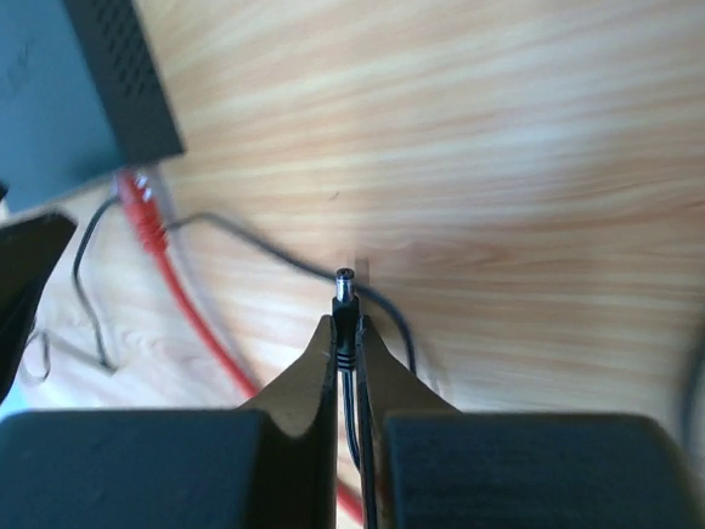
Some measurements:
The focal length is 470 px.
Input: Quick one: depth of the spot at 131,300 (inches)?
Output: I'd estimate 10.2 in.
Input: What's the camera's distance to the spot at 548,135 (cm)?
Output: 9.8 cm.
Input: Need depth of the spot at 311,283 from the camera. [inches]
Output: About 6.3 in.
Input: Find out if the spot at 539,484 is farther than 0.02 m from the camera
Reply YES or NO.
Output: YES
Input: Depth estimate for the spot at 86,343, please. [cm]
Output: It's roughly 33.4 cm from the lens.
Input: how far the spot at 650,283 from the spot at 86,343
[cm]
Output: My estimate is 35.0 cm.
